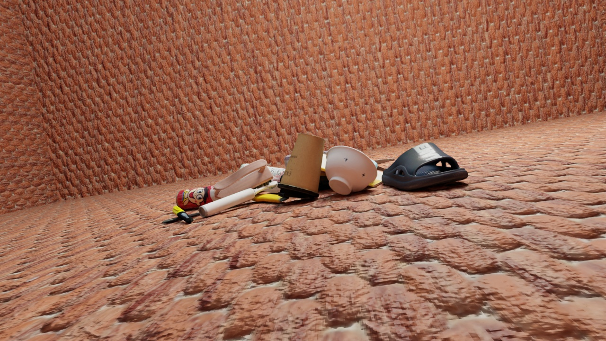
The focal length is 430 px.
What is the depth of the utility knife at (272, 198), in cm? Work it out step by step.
Edge pixels: (254, 197), (287, 199)
Physical span across the view ≈ 7.6 cm
Span in pixels = √((287 - 254)² + (199 - 197)²) = 33 px
Distance = focal length · physical span / span in pixels = 430 · 7.6 / 33 = 99.0 cm
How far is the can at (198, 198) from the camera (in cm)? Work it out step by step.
Edge pixels: (175, 201), (214, 195)
Physical span across the view ≈ 10.2 cm
Span in pixels = √((214 - 175)² + (201 - 195)²) = 39 px
Distance = focal length · physical span / span in pixels = 430 · 10.2 / 39 = 112.5 cm
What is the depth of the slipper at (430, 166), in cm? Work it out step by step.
Edge pixels: (385, 184), (464, 168)
Physical span across the view ≈ 16.6 cm
Span in pixels = √((464 - 385)² + (184 - 168)²) = 81 px
Distance = focal length · physical span / span in pixels = 430 · 16.6 / 81 = 88.1 cm
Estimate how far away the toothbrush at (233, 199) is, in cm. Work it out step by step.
Edge pixels: (199, 213), (277, 182)
Physical span across the view ≈ 19.4 cm
Span in pixels = √((277 - 199)² + (213 - 182)²) = 84 px
Distance = focal length · physical span / span in pixels = 430 · 19.4 / 84 = 99.3 cm
